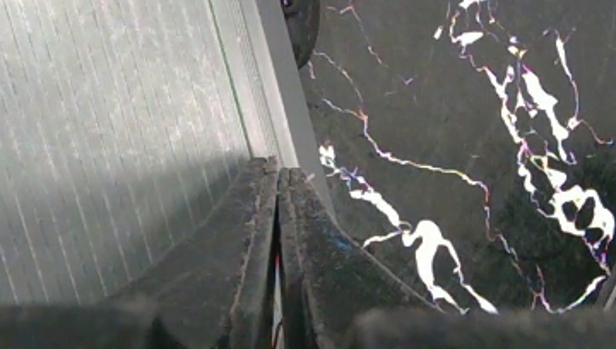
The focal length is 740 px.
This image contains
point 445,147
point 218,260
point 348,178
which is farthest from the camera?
point 445,147

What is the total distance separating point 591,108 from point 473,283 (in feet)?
0.338

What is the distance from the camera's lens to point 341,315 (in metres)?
0.077

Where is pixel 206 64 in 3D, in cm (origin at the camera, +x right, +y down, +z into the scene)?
(-2.0, -2.2, 14.3)

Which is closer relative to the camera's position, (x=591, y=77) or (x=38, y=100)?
(x=38, y=100)

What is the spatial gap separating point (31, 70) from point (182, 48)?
2.8 cm

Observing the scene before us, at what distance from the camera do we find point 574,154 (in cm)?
34.3

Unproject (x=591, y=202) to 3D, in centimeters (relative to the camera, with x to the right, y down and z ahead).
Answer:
(13.1, 1.2, 35.0)

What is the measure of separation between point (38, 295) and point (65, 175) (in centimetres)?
2.1

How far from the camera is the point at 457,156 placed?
308mm

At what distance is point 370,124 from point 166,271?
0.201 m

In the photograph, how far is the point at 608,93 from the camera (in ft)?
1.156

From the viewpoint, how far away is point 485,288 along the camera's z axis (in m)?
0.320

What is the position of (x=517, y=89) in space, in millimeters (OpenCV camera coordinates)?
(91, -37, 322)

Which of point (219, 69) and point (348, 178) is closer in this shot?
point (219, 69)

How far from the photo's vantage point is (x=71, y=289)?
0.436 ft

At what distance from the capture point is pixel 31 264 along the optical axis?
12.9 cm

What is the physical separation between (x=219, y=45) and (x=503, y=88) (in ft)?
0.662

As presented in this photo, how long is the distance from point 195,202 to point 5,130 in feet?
0.122

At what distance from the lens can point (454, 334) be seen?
0.034 metres

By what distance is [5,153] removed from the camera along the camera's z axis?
12.6 centimetres

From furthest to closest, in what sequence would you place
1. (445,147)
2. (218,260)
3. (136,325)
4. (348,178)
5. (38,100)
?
(445,147), (348,178), (38,100), (218,260), (136,325)

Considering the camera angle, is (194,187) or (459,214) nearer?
(194,187)
